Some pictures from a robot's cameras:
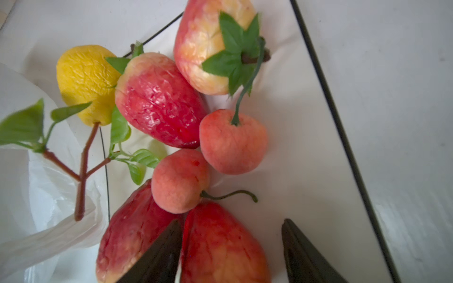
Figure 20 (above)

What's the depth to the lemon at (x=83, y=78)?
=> 124 mm
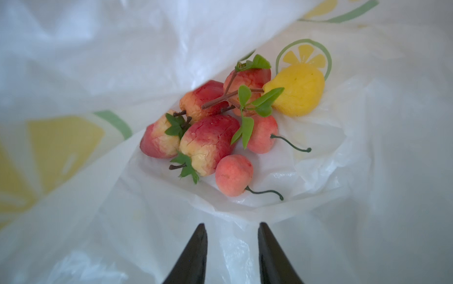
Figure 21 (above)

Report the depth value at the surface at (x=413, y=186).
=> 143 mm
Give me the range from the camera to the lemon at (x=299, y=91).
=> 167 mm
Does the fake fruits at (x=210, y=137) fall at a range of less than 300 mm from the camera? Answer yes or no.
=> yes
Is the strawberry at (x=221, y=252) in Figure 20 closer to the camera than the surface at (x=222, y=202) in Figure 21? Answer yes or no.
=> yes
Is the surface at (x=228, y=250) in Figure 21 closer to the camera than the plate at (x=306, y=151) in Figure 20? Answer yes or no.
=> no
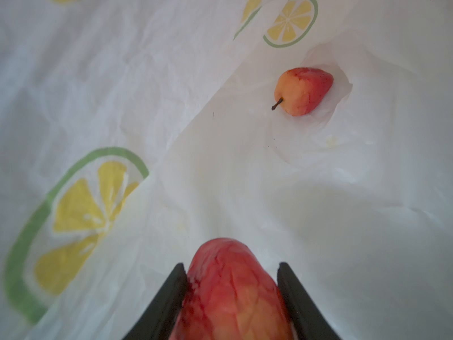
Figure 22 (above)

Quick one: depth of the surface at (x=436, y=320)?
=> 129 mm
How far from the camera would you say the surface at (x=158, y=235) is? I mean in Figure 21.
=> 180 mm
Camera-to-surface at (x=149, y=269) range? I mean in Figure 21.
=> 169 mm
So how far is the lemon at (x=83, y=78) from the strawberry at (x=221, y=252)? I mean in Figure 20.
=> 155 mm
